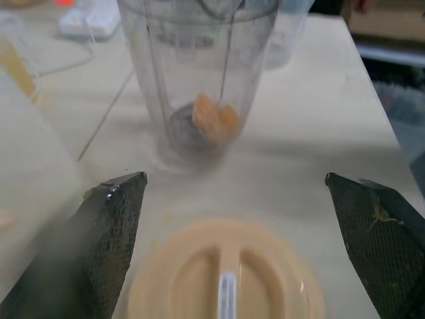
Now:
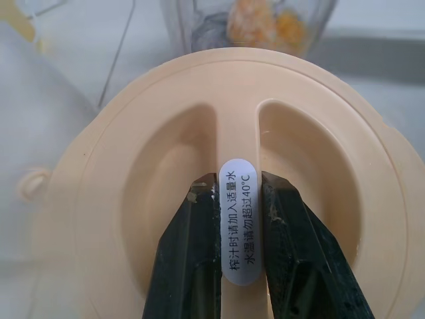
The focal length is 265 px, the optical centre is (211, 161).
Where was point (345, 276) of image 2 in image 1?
on the gripper
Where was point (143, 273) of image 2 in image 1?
out of view
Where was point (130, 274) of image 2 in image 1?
out of view
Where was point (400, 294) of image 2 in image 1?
out of view
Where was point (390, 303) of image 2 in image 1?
out of view
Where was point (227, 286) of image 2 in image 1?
out of view
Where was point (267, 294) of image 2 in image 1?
out of view
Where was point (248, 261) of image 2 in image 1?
out of view
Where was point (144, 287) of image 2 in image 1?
out of view
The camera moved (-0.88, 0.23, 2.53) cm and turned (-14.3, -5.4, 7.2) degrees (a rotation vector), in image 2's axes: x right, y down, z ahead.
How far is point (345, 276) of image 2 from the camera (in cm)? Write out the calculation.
In image 1: it moves with the camera, so can't triangulate
Depth ≈ 5.8 cm
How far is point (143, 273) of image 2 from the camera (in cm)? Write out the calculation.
In image 1: out of view, so can't triangulate
Depth ≈ 9.2 cm
